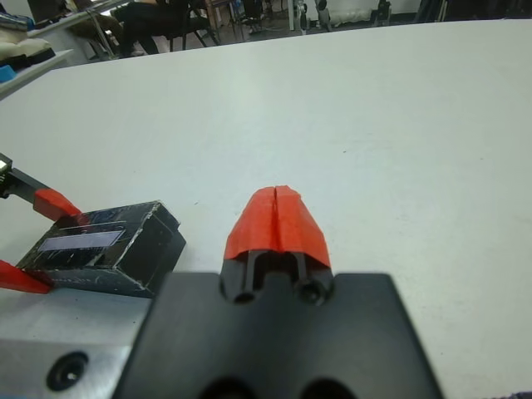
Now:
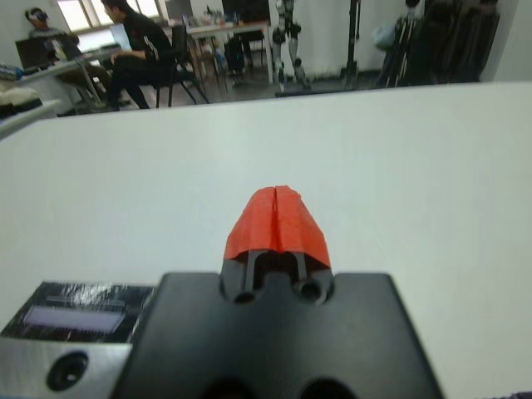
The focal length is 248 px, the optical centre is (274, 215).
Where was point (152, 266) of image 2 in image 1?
[166, 208]
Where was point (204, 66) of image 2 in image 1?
[219, 13]
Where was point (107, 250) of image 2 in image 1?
[120, 192]
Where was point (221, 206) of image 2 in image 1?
[237, 149]
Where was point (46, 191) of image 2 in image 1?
[59, 137]
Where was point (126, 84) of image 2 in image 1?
[139, 36]
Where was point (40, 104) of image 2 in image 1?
[53, 55]
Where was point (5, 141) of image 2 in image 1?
[19, 92]
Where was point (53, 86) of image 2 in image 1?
[65, 39]
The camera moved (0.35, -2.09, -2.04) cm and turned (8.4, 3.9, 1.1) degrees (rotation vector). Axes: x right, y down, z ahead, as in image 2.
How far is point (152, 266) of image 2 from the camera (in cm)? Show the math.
Match in image 1: (166, 208)
Lens distortion: small
With the camera's turn undone = (166, 208) rotated by (-8.4, -3.9, -1.1) degrees = (145, 247)
Shift in y = 247 - 266 = -19 px
Pixels from centre = 247 - 215 = 32 px
Depth = (focal length * move down - pixels from centre * move ahead) / shift = (248 * (-2.09) - 32 * (-2.04)) / (-19) = (-518.32 - (-65.28)) / (-19) = -453.04 / (-19) = 23.8 cm
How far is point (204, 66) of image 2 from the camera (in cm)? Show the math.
Match in image 1: (219, 13)
Lens distortion: small
With the camera's turn undone = (219, 13) rotated by (-8.4, -3.9, -1.1) degrees = (204, 66)
Shift in x = 204 - 204 = 0 px, too small to triangulate
Depth by eye ≈ 362.4 cm
